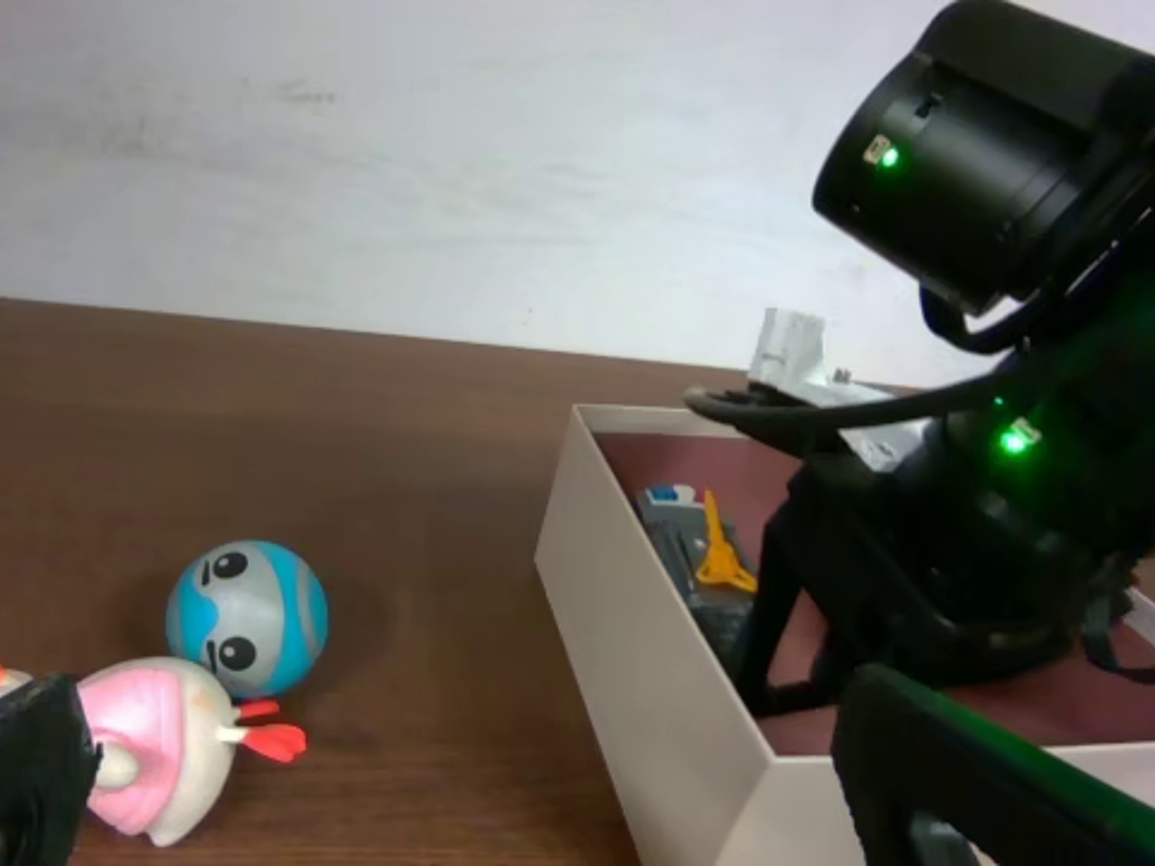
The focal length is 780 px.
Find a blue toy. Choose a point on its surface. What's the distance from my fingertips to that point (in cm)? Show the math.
Where the fingertips would meet: pixel (464, 711), depth ≈ 9.5 cm
Blue toy: pixel (246, 621), depth ≈ 27.0 cm
Forward = object depth - fingertip depth = 27.0 - 9.5 = 17.5 cm
Right of the fingertips ≈ -7.7 cm
Down from the fingertips ≈ 3.1 cm
Straight-line distance = sqrt(forward^2 + right^2 + down^2) = sqrt(17.5^2 + (-7.7)^2 + 3.1^2) = 19.4 cm
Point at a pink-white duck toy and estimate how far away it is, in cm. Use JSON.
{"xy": [162, 713], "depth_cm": 23.4}
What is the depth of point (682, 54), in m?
0.544
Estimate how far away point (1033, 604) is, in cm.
21.3
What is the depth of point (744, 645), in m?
0.281
